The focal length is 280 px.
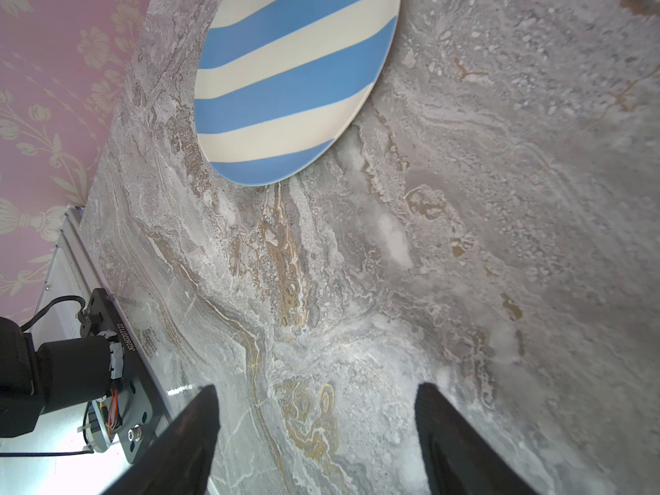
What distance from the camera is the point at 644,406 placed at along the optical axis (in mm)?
112

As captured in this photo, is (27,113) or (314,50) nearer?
(314,50)

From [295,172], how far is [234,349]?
0.140 meters

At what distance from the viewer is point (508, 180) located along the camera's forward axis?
13.9 cm

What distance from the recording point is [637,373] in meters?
0.113

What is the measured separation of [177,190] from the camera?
0.937 feet

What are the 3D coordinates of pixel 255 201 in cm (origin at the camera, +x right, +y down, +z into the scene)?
(-6.2, -3.6, 22.5)

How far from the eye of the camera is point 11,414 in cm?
21.7

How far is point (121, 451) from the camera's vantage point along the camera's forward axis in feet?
0.964

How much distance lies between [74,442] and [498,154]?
1.808ft

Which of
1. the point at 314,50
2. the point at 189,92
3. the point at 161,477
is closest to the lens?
the point at 161,477

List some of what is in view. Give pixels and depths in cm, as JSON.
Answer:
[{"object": "striped plate", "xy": [286, 86], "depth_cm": 21.4}]

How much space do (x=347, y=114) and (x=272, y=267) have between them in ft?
0.375

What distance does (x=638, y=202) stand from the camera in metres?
0.117

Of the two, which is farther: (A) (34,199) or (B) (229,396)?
(A) (34,199)

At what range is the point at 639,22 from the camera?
0.120 m

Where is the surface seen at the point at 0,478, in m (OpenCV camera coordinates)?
(-0.621, 0.406, 0.499)

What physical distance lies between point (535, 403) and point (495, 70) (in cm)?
15.0
